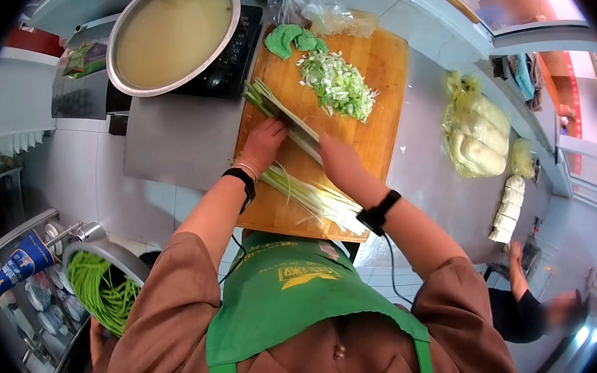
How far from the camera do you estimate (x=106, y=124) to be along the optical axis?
1.052 m

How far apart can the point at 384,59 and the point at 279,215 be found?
55.3cm

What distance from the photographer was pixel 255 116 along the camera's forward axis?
0.518 metres

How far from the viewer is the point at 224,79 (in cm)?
46.3

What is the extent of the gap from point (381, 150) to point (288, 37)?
1.323 feet

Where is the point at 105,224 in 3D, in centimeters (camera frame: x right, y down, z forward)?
(-151.8, 28.2, 117.0)

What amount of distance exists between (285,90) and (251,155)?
194 millimetres

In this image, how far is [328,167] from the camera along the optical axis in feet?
1.324

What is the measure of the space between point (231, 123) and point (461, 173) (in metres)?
0.853

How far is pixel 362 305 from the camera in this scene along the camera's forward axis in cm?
16.9

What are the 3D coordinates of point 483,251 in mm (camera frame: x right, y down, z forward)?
(1081, 370, 883)

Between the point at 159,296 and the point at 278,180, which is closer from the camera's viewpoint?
the point at 159,296

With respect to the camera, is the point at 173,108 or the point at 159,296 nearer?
the point at 159,296

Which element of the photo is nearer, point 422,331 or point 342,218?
point 422,331

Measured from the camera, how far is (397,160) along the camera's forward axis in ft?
2.156

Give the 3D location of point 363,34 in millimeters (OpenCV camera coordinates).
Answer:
(183, -436, 485)

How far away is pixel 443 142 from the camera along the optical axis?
2.149ft

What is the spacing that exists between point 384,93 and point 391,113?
62mm

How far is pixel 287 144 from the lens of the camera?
1.782 ft

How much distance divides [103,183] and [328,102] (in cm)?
163.3

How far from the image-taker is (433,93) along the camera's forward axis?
0.719m
